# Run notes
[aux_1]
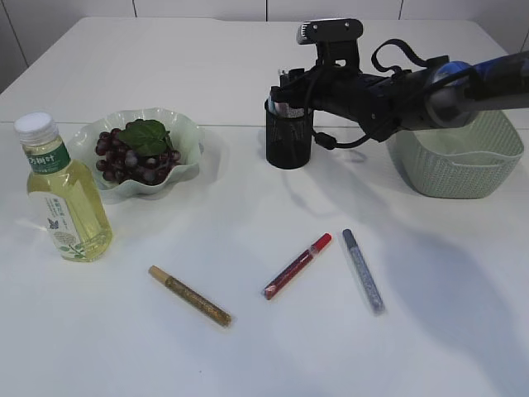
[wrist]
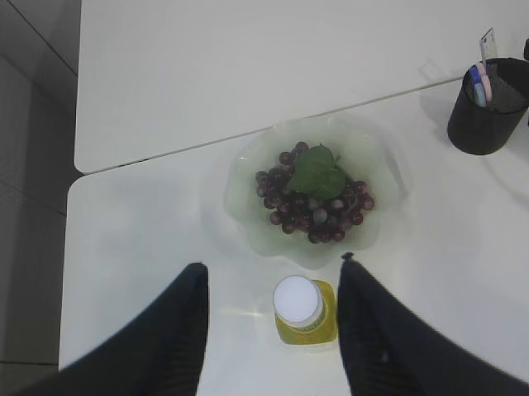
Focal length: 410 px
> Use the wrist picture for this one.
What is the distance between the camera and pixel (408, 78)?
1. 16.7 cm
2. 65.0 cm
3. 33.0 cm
2. 65.0 cm
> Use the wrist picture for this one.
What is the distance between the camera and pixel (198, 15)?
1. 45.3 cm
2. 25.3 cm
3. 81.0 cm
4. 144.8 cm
3. 81.0 cm
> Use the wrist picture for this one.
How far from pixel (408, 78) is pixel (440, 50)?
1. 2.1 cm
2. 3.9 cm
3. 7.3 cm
3. 7.3 cm
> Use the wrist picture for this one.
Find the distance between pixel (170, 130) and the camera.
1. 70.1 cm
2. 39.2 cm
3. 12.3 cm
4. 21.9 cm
1. 70.1 cm
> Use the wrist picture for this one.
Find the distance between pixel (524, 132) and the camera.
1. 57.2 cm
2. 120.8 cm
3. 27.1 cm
1. 57.2 cm
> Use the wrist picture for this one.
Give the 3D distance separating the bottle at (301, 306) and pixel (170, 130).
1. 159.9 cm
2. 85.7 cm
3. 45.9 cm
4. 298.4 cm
3. 45.9 cm
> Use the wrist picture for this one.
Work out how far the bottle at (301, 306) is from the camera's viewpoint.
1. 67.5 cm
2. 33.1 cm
2. 33.1 cm
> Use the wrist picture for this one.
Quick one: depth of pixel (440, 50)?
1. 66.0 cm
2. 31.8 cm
1. 66.0 cm
